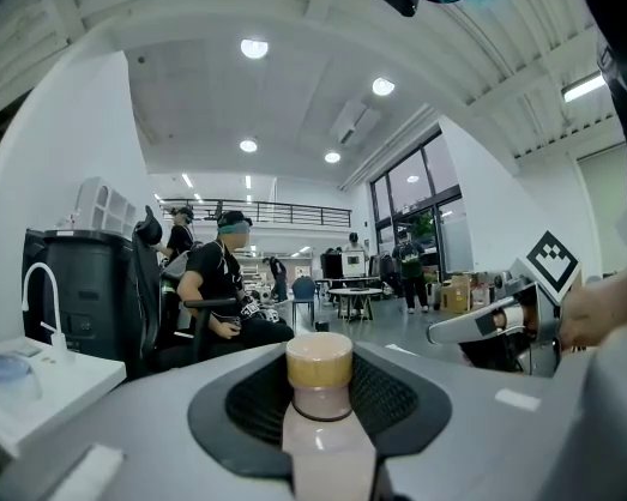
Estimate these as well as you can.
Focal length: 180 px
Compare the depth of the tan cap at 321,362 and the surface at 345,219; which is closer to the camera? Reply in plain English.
The closer one is the tan cap at 321,362.
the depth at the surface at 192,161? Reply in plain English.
It's roughly 519 cm from the lens.
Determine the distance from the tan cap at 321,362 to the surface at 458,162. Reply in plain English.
approx 471 cm
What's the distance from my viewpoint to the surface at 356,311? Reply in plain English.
That's 311 cm.
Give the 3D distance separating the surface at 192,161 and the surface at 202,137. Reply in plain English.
They're about 108 cm apart.
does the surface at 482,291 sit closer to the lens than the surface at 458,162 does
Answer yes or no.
yes
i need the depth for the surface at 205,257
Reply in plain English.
About 86 cm from the camera.
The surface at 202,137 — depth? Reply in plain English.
Somewhere near 451 cm.
